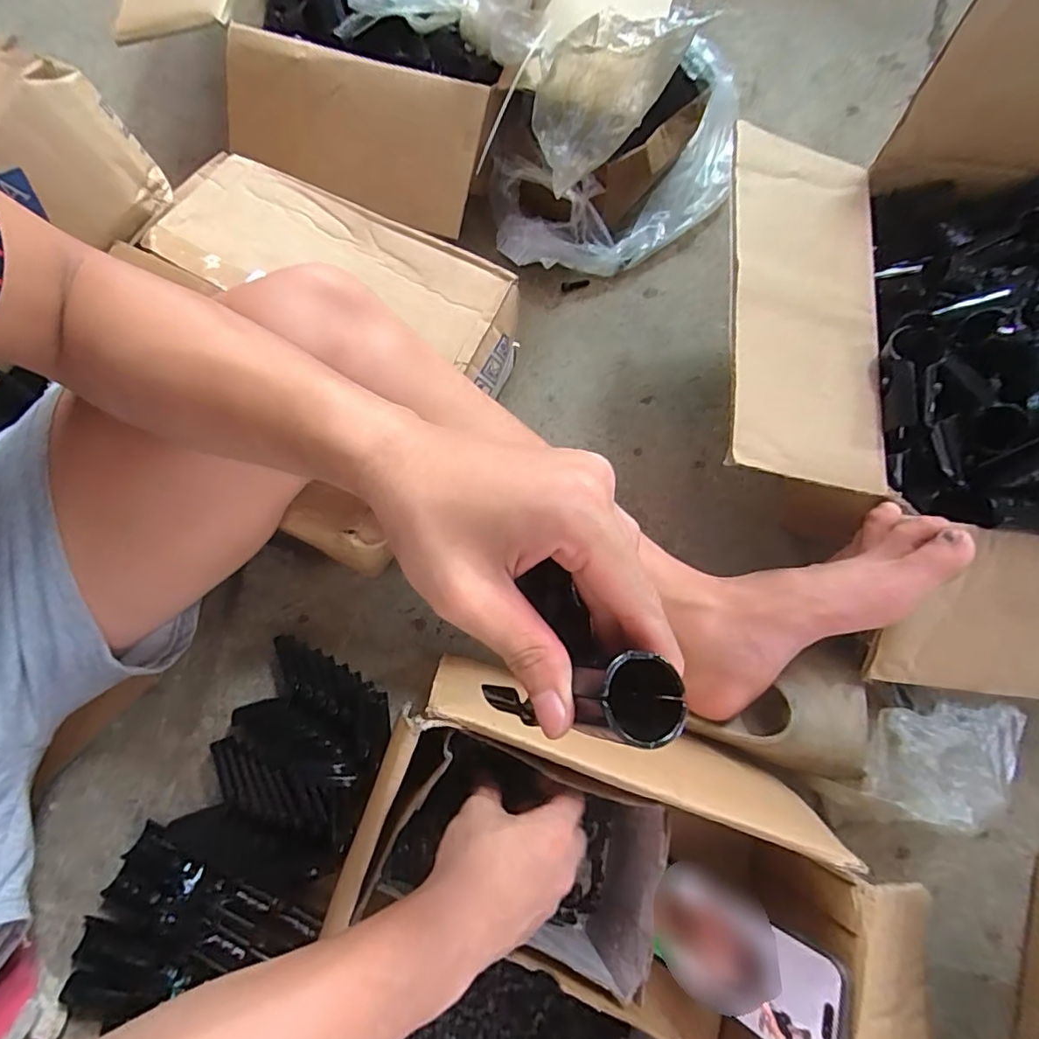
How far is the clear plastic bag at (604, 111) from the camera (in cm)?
53.0
